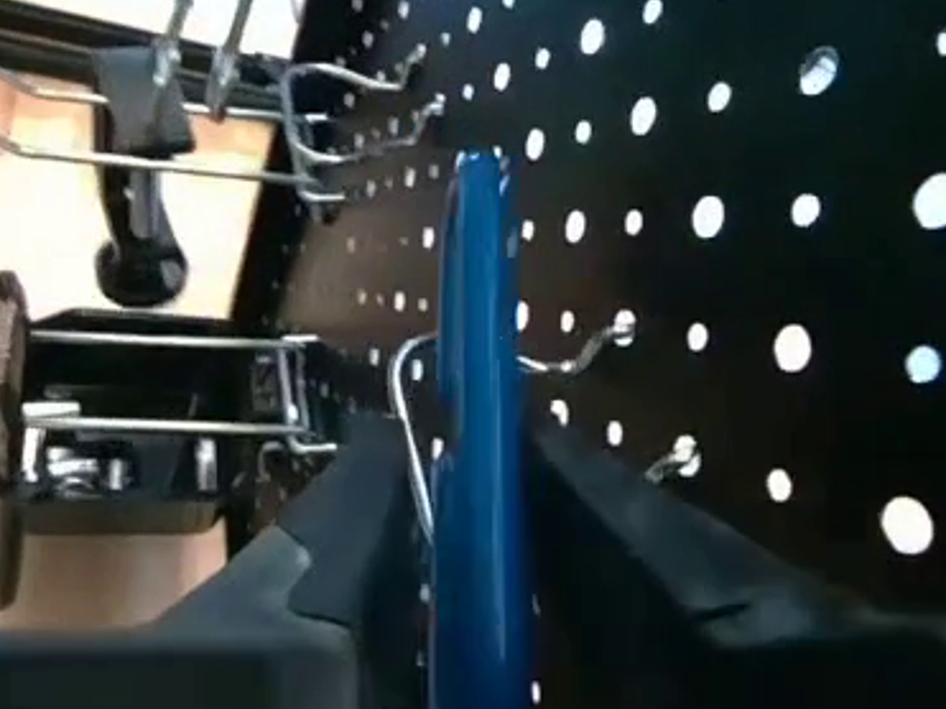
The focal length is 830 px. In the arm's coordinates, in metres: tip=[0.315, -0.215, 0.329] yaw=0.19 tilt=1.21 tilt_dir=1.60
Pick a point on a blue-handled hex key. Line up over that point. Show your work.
Blue-handled hex key: pixel (473, 411)
Spot straight below the gripper: (473, 453)
Gap right in the image ≈ -0.007 m
Gap up in the image ≈ -0.006 m, after correcting for the viewing angle (in raw pixels, the point is above the landing spot)
Image right, in the arm's axes = (cos(yaw), sin(yaw)) = (cos(0.19), sin(0.19)) = (0.982, 0.189)
Image up, in the arm's axes = (-sin(yaw), cos(yaw)) = (-0.189, 0.982)
Move = gap right × image right + gap up × image up = -0.007 × (0.982, 0.189) + (-0.006) × (-0.189, 0.982) = (-0.006, -0.007) m
Goal = tip + move = (0.315, -0.215) + (-0.006, -0.007) = (0.309, -0.222) m
Length of the move = √((-0.006)² + (-0.007)²) = 0.009 m
Lined up before moving (within 0.02 m)? 0.009 < 0.02, so yes
